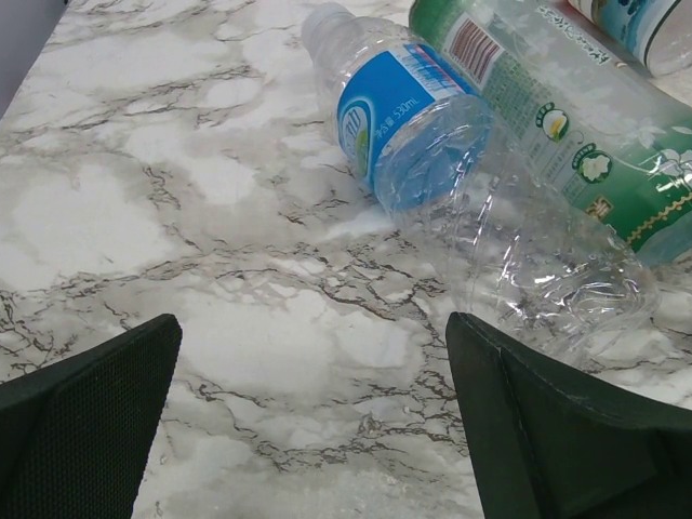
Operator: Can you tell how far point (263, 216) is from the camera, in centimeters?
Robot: About 24.3 centimeters
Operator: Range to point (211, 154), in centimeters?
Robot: About 27.0 centimeters
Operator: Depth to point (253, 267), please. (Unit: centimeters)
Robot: About 22.7 centimeters
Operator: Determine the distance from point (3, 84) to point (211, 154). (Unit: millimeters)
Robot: About 223 millimeters
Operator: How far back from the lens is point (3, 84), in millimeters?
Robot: About 358 millimeters
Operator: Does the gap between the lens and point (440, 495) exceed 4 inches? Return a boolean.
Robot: True
